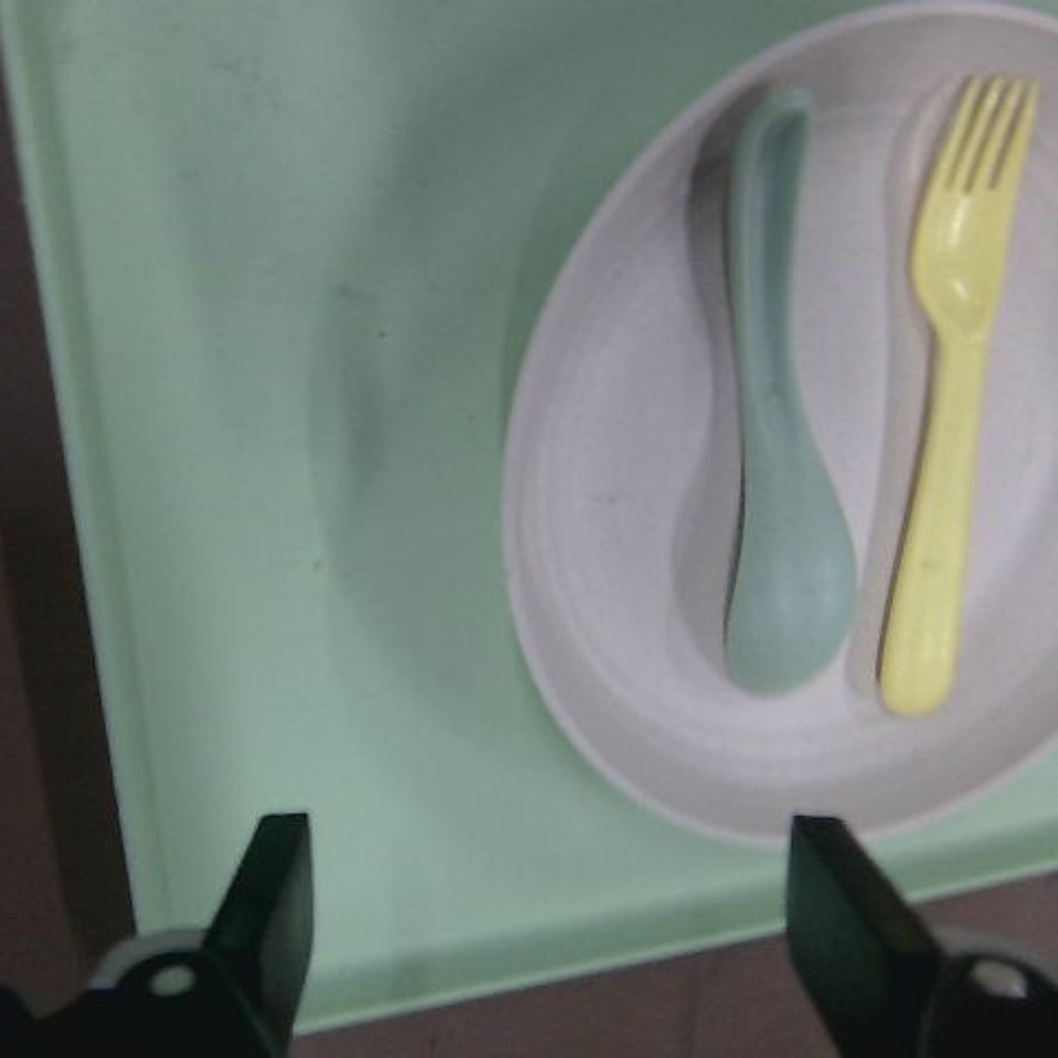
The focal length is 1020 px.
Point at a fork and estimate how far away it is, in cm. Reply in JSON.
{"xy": [951, 395], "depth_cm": 28.2}
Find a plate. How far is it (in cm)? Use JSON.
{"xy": [618, 508], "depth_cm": 27.4}
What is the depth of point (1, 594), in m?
0.24
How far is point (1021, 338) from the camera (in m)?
0.30
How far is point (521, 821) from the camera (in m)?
0.29
